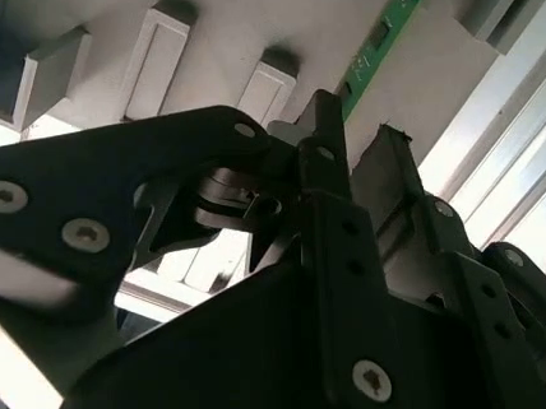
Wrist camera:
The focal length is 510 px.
In this picture, how far from the camera is the spot at 401,367? 7.1 centimetres
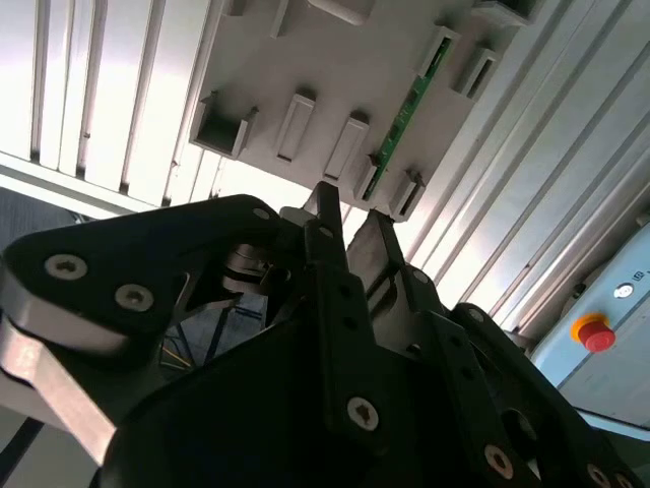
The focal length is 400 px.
In this picture, how far from the camera is the spot at 629,376? 44.1 centimetres
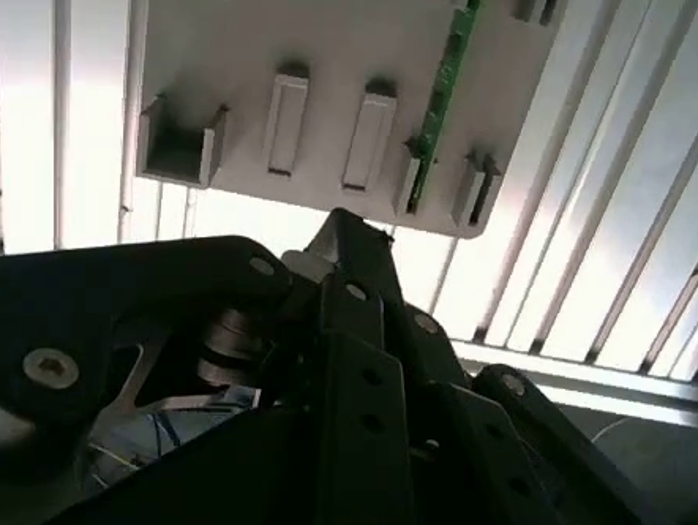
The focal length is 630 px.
In this picture, how far from the camera is the spot at 13,421? 6.6 centimetres
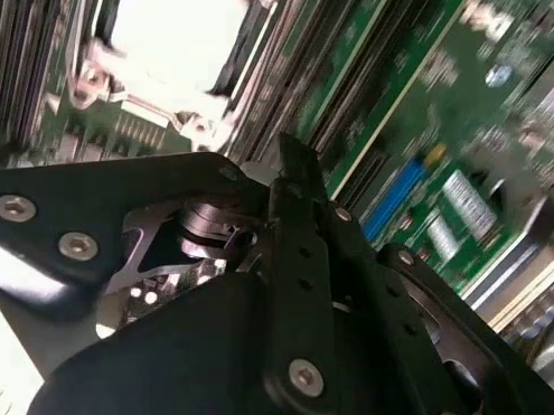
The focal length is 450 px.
In this picture, how far from the camera is the spot at 525,16? 16.4 centimetres
